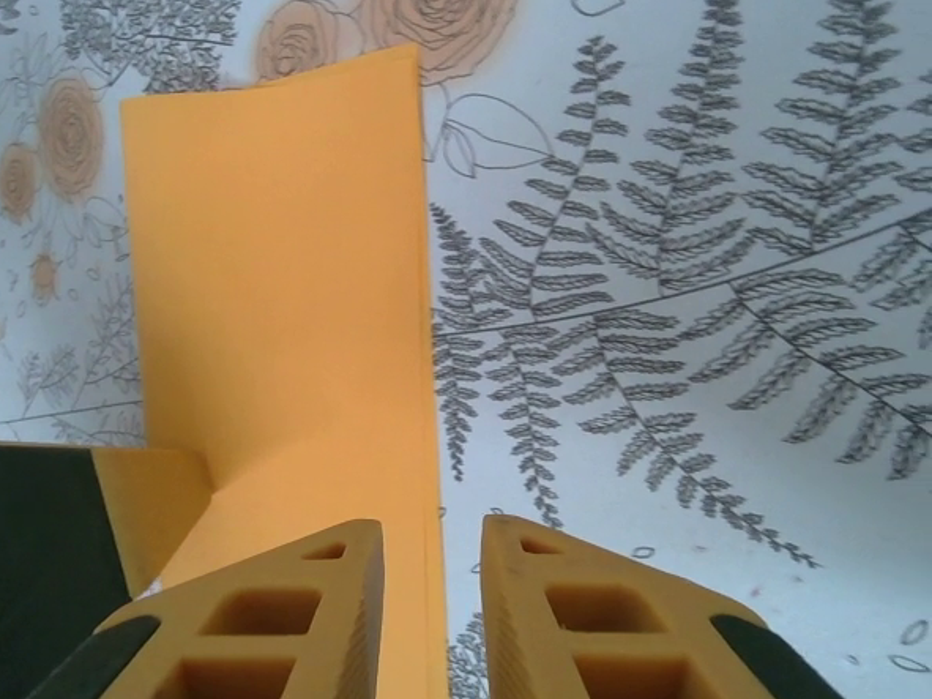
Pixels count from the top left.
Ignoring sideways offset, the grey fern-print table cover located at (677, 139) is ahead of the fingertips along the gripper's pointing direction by 42 mm.
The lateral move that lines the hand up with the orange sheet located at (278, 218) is 40 mm left.
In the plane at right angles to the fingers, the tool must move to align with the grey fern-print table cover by 43 mm right and 53 mm up.
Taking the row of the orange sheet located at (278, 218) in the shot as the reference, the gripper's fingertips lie below it.
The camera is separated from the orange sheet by 161 mm.
